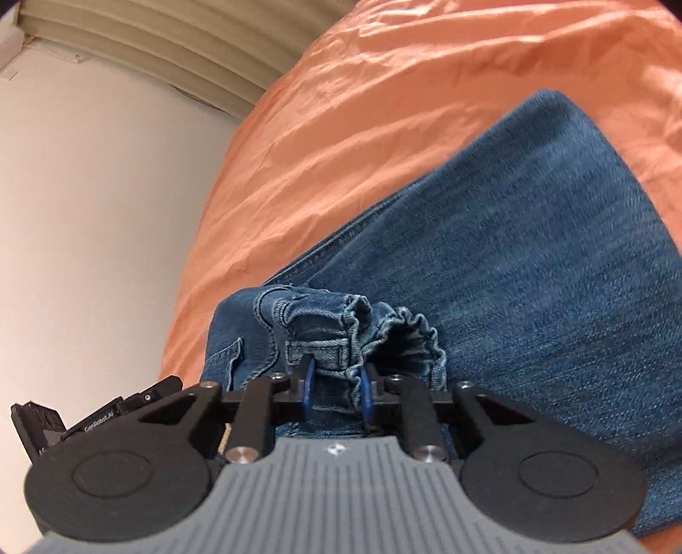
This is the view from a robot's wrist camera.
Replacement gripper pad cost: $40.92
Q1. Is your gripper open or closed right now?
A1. Partly open

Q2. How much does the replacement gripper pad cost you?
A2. $40.92

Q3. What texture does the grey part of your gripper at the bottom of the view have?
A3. Ridged, with parallel grooves

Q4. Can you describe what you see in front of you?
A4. A black and grey gripper is positioned at a blue denim garment with a gathered waistband, lying on a wrinkled orange sheet next to a pale wall.

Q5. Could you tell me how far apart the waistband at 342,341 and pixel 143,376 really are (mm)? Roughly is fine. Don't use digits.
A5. One thousand two hundred fifty-seven millimetres.

